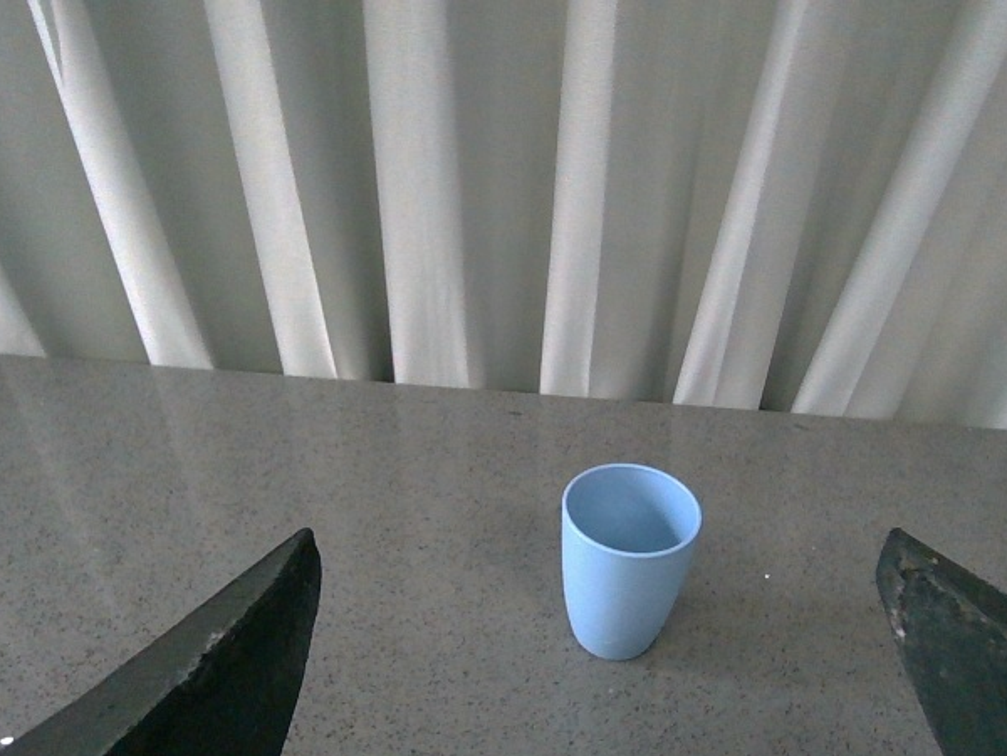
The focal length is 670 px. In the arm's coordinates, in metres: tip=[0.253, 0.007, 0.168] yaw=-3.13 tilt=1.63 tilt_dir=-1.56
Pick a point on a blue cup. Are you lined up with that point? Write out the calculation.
Blue cup: at (626, 558)
Spot straight below the gripper: below the picture
Offset right in the picture ≈ 0.047 m
Offset up in the picture ≈ 0.195 m
Picture right, in the arm's axes = (cos(yaw), sin(yaw)) = (cos(-3.13), sin(-3.13)) = (-1.000, -0.012)
Picture up, in the arm's axes = (-sin(yaw), cos(yaw)) = (0.012, -1.000)
Move = offset right × picture right + offset up × picture up = 0.047 × (-1.000, -0.012) + 0.195 × (0.012, -1.000) = (-0.045, -0.196) m
Goal = tip + move = (0.253, 0.007) + (-0.045, -0.196) = (0.208, -0.189) m
Distance to move = √((-0.045)² + (-0.196)²) = 0.201 m
Lined up (within 0.02 m)? 0.201 ≥ 0.02, so no
